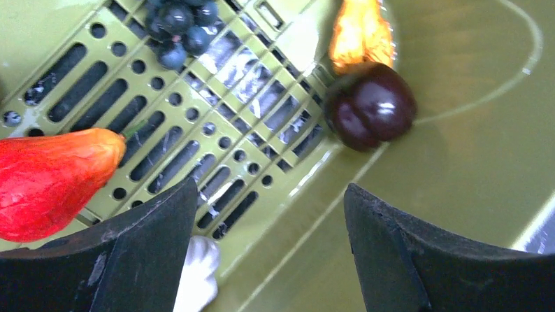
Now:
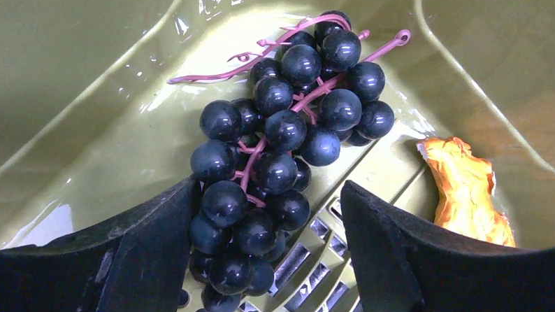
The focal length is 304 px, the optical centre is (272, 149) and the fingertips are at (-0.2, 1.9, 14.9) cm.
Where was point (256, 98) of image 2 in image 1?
out of view
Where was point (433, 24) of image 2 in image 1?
out of view
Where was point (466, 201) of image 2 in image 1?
[358, 3]
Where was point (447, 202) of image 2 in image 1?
[344, 6]
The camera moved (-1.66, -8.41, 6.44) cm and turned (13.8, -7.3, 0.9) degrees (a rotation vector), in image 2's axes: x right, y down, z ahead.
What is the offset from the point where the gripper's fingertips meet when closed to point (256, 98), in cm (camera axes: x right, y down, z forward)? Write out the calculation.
In image 1: out of view, so can't triangulate
Depth ≈ 13.9 cm
Right of the camera = (x − centre x) × depth / focal length = (256 − 272) × 13.9 / 304 = -0.7 cm
Down from the camera = (y − centre y) × depth / focal length = (98 − 149) × 13.9 / 304 = -2.3 cm
Offset = (right, down, depth) − fingertips = (-0.7, -2.3, 13.9) − (-0.2, 1.9, 14.9) = (-0.5, -4.2, -1.0) cm
Between the fingers? no
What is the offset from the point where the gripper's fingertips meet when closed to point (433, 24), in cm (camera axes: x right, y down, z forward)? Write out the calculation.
In image 1: out of view, so can't triangulate
Depth ≈ 13.3 cm
Right of the camera ≈ 7.2 cm
Down from the camera ≈ -5.6 cm
Offset = (right, down, depth) − fingertips = (7.2, -5.6, 13.3) − (-0.2, 1.9, 14.9) = (7.4, -7.5, -1.6) cm
Between the fingers? no
